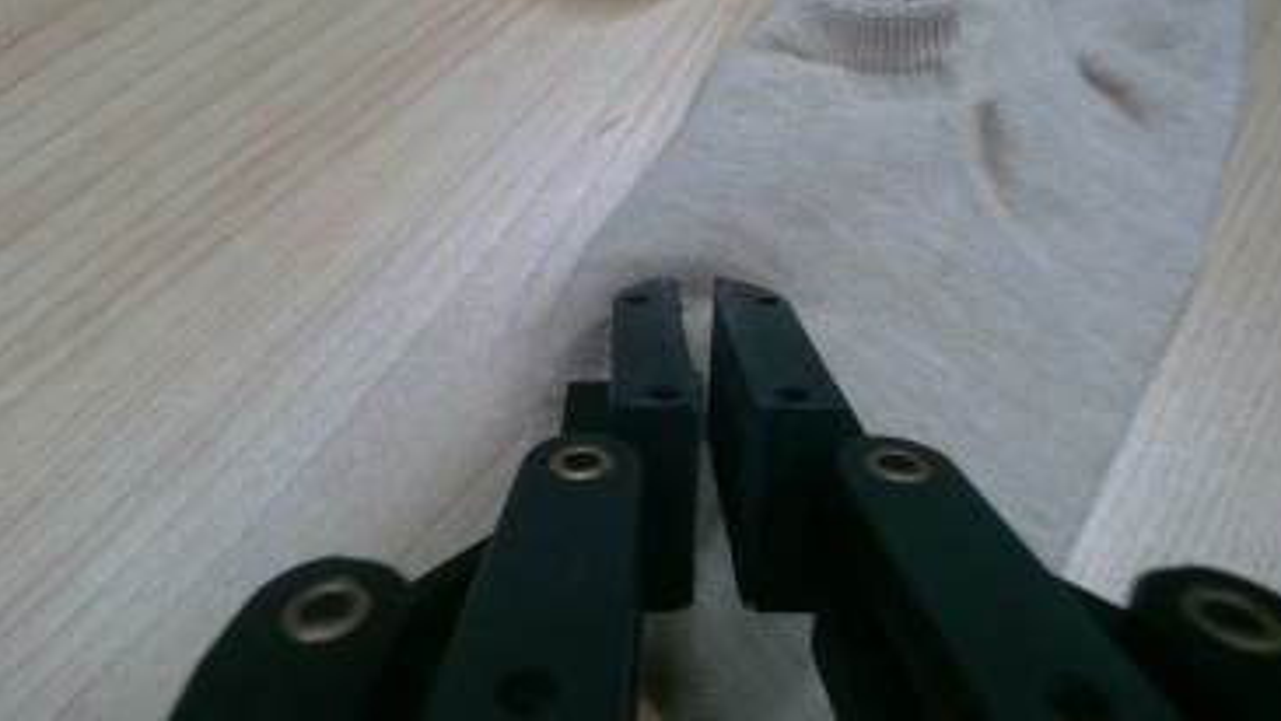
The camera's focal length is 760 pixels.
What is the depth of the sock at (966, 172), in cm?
12.8
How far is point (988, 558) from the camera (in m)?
0.057
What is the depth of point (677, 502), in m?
0.075
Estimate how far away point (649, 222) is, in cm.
12.3
